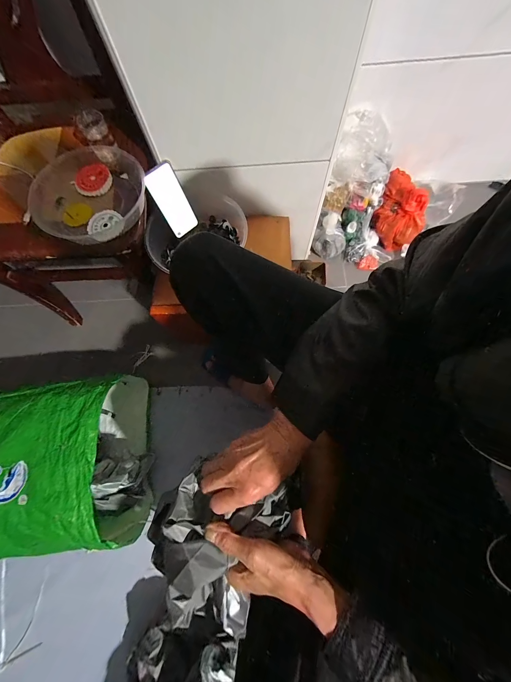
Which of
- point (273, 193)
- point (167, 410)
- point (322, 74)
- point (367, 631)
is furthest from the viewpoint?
point (167, 410)

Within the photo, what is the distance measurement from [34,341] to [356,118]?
4.486 ft

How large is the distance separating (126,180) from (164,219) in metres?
0.107

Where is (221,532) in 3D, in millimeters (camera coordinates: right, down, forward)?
(-44, 242, 327)

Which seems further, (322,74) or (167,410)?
(167,410)

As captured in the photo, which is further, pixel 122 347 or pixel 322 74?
pixel 122 347

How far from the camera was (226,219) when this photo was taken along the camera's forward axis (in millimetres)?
689

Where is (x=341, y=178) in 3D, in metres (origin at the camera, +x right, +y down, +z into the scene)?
(0.279, -0.526, 0.837)

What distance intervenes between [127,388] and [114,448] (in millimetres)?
184

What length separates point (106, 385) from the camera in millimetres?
655

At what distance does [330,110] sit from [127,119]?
1.588ft

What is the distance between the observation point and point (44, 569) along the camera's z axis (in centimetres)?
76.4

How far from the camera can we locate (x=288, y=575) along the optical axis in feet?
0.993

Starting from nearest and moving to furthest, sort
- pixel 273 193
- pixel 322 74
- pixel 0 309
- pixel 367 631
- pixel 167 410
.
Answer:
pixel 367 631
pixel 322 74
pixel 273 193
pixel 167 410
pixel 0 309

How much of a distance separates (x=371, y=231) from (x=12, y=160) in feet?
3.464

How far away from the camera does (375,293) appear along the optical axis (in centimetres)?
32.9

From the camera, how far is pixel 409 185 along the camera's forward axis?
951 mm

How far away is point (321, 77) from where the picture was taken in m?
0.536

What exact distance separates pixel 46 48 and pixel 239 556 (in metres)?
0.996

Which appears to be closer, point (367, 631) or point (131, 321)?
point (367, 631)

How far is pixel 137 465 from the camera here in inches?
28.81

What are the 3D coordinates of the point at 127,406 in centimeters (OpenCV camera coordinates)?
(-41.9, 21.4, 84.8)

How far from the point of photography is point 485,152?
3.317 ft
